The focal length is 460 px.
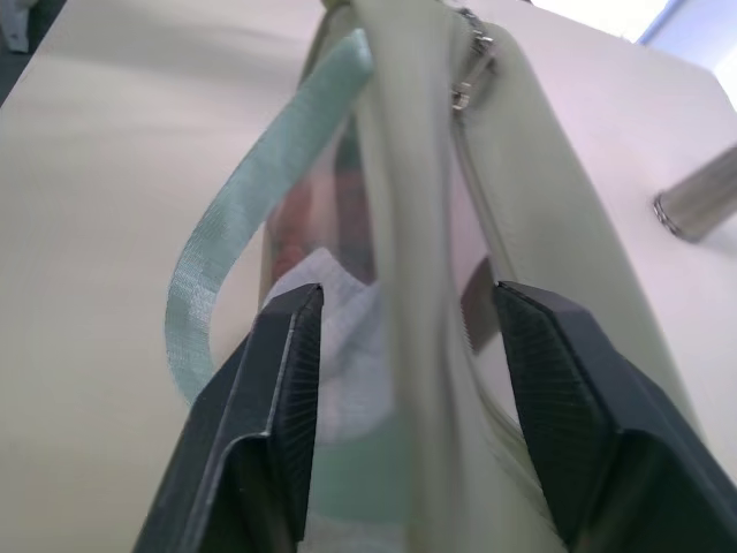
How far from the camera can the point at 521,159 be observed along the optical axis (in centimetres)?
12.8

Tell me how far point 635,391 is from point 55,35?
40.5 centimetres

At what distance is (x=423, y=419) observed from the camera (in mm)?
78

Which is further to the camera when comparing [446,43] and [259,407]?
[446,43]

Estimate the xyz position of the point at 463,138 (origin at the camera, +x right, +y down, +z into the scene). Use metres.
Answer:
(0.030, -0.040, 0.133)

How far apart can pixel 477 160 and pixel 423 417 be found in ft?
0.262

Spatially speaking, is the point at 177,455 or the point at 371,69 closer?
the point at 177,455

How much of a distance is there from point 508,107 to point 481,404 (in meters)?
0.091

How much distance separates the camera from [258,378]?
65mm

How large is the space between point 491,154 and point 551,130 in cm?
1.8

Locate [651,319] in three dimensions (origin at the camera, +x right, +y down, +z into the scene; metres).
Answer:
(0.075, 0.011, 0.117)

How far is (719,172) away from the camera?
15.40 inches

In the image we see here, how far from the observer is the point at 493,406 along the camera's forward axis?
0.087 m

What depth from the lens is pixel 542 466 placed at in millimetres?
73

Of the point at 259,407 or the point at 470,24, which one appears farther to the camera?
the point at 470,24

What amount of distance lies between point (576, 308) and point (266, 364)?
53 millimetres

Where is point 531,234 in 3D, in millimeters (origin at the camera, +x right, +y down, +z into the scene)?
(45, -11, 120)

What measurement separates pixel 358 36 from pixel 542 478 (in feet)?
0.339

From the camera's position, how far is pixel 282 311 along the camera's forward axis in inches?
3.07

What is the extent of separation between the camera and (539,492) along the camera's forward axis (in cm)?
7.5

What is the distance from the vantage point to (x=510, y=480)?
0.253 feet
